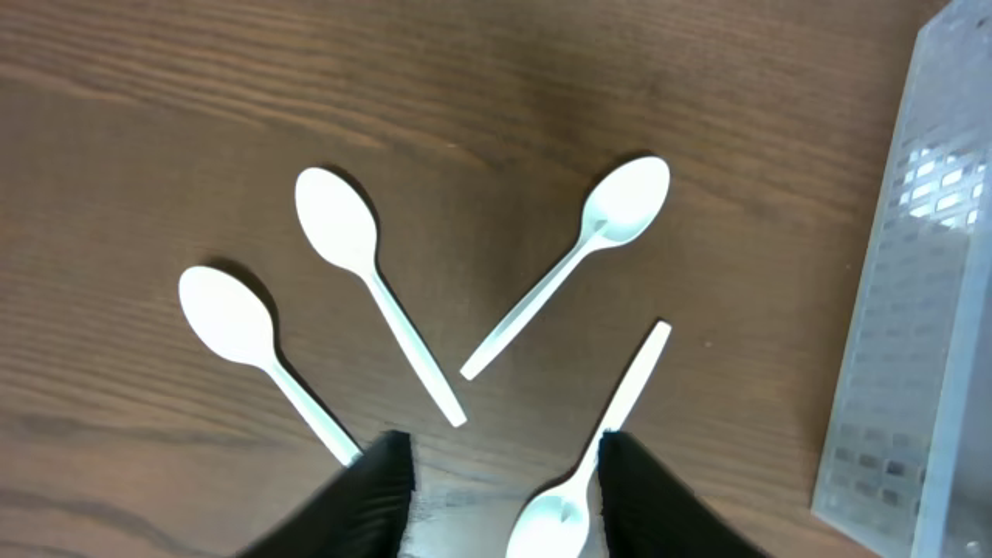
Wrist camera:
Still short of the white plastic spoon at (x=332, y=210) after the jaws advance 490 millimetres straight ahead?
[A] Yes
[B] No
Answer: [B]
How big is the gap between the gripper tips and the handle at (x=411, y=343)?
[A] 418 millimetres
[B] 1843 millimetres
[C] 878 millimetres
[D] 199 millimetres
Answer: [D]
What side-to-side motion aligns the claw with the white plastic spoon at (x=332, y=210)?
[A] left: 96 millimetres
[B] right: 96 millimetres
Answer: [A]
